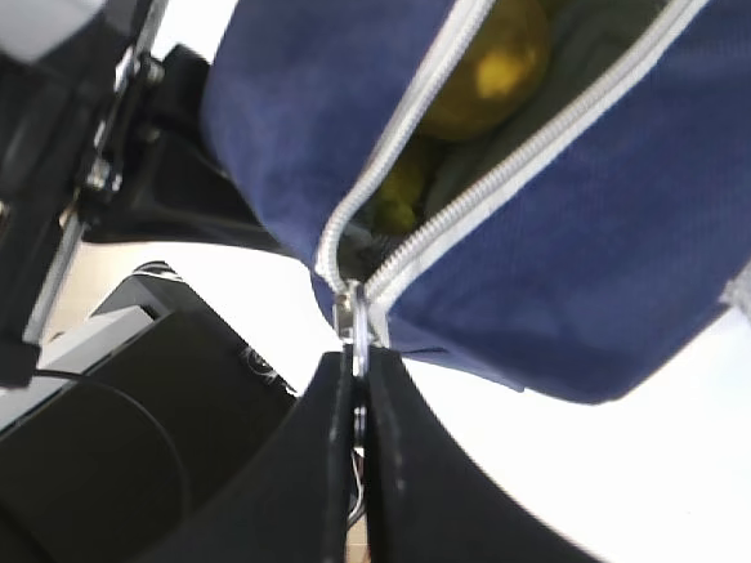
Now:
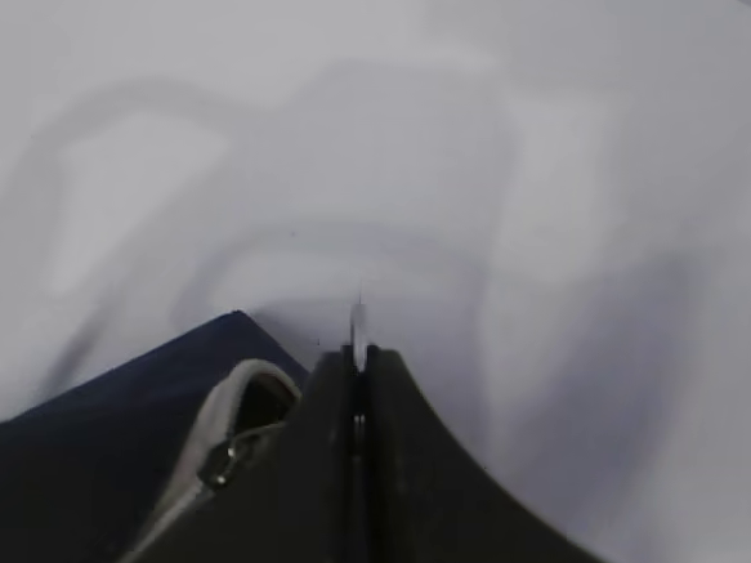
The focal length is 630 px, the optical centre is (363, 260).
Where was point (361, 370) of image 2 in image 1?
on the gripper
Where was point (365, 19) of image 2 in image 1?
out of view
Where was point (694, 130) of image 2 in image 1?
out of view
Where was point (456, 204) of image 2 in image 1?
out of view
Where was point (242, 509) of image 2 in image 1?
on the gripper
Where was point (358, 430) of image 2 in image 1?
on the gripper
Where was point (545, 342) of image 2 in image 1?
out of view
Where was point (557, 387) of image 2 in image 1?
out of view
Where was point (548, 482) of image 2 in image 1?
out of view
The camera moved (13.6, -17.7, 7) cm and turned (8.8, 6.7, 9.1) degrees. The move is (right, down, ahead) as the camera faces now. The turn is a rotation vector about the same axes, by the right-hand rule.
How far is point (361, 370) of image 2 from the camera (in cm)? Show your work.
Same point in image 1: it moves with the camera, so can't triangulate
Depth ≈ 10.7 cm
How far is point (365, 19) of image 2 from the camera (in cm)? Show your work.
Same point in image 1: out of view, so can't triangulate
Depth ≈ 31.6 cm
